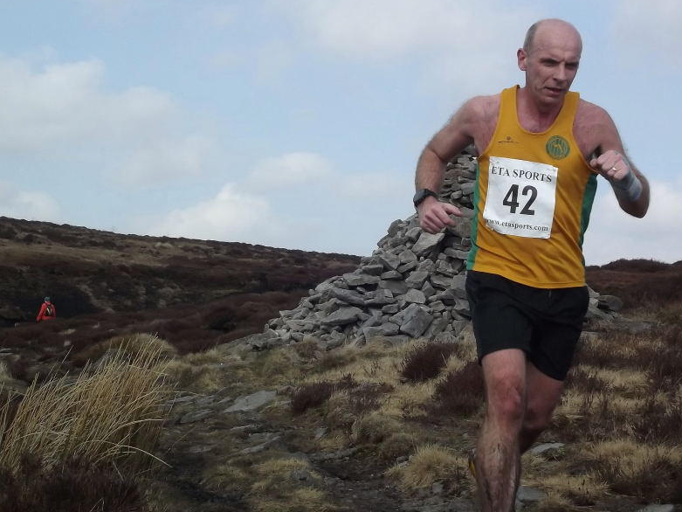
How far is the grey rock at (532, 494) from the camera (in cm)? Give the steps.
Edges: (516, 499), (545, 494)
True span ~ 19.2 cm
Span in pixels = sqrt((545 - 516)**2 + (499 - 494)**2) = 29 px
Focal length ~ 840 px
Distance from the camera = focal length * true span / span in pixels = 840 * 19.2 / 29 = 556.1 cm
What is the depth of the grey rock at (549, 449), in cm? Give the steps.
Edges: (528, 452), (564, 445)
True span ~ 28.7 cm
Span in pixels = sqrt((564 - 528)**2 + (452 - 445)**2) = 37 px
Distance from the camera = focal length * true span / span in pixels = 840 * 28.7 / 37 = 651.6 cm
